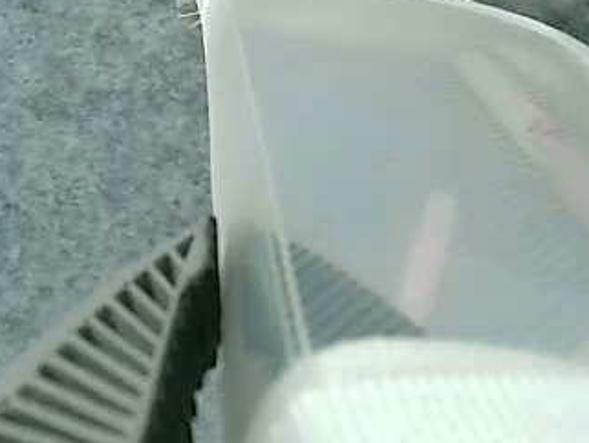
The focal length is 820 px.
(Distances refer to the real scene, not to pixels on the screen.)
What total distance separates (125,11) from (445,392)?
0.21 m

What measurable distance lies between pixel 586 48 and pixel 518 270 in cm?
9.1

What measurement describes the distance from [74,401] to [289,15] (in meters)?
0.18

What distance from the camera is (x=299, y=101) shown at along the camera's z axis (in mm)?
255

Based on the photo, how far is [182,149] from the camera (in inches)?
10.76

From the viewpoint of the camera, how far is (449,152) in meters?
0.26

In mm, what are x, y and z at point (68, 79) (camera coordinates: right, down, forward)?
(-74, -46, 269)

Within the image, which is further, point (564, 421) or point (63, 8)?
point (63, 8)

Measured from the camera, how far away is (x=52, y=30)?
0.877 feet

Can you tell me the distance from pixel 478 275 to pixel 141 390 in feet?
0.53

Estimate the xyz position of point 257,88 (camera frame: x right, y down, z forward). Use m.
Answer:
(-0.012, -0.041, 0.254)

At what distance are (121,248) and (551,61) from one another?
0.16 meters

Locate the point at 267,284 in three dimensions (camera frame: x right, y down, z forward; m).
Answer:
(-0.004, 0.009, 0.123)

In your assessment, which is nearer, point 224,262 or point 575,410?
point 575,410

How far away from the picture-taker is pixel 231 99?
25.7 centimetres

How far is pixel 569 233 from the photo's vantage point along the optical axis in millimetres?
255

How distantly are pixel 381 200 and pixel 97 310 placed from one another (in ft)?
0.47

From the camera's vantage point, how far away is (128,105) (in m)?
0.27

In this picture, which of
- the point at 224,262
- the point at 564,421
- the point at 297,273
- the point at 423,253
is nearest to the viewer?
the point at 564,421

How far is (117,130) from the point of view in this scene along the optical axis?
0.27 m

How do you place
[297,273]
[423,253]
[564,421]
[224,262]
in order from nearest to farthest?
[564,421] < [297,273] < [224,262] < [423,253]

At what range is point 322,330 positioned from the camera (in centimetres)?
10.9

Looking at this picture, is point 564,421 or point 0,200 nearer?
point 564,421
